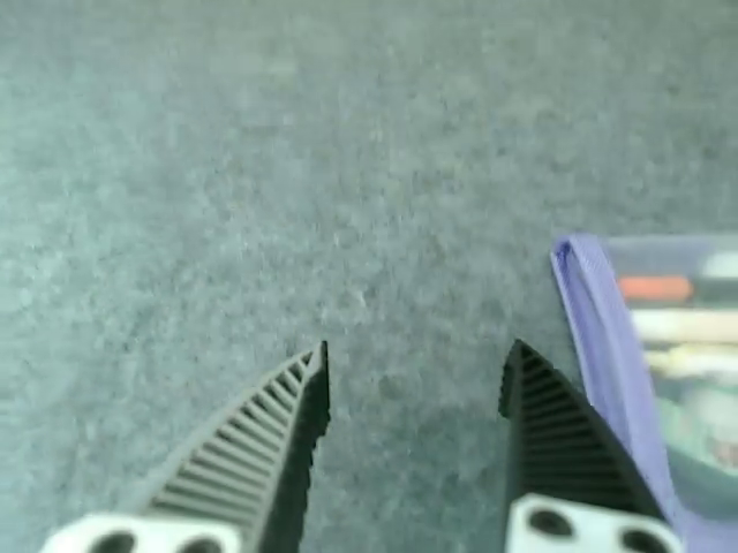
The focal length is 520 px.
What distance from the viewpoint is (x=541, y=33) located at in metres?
0.347

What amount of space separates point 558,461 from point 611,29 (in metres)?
0.353

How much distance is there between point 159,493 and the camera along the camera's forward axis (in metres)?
0.082

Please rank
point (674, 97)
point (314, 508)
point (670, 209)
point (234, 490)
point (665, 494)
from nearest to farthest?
point (234, 490)
point (665, 494)
point (314, 508)
point (670, 209)
point (674, 97)

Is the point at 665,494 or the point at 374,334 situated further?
the point at 374,334

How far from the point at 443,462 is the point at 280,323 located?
3.38 inches

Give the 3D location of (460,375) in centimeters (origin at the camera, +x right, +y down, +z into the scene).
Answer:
(3.7, 3.9, 20.7)

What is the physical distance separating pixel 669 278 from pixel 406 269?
0.117 m

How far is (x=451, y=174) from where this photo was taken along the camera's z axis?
0.891 ft

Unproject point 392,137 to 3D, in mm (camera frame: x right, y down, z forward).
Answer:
(14, -77, 288)

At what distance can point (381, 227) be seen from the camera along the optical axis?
0.251 meters

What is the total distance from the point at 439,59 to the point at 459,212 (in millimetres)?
130

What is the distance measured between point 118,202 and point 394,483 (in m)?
0.189

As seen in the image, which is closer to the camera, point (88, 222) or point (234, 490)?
point (234, 490)

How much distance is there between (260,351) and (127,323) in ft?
0.193

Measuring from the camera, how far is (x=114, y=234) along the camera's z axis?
0.814 ft

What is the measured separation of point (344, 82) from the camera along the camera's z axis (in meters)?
0.317

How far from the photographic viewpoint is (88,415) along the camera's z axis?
0.197 m

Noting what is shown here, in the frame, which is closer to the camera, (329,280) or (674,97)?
(329,280)

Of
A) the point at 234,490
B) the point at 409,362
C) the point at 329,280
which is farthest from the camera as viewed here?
the point at 329,280

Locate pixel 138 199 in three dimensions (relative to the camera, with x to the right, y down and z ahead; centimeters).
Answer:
(-11.4, -3.8, 26.1)

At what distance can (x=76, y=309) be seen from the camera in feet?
0.735

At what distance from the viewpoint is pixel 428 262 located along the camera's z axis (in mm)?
239
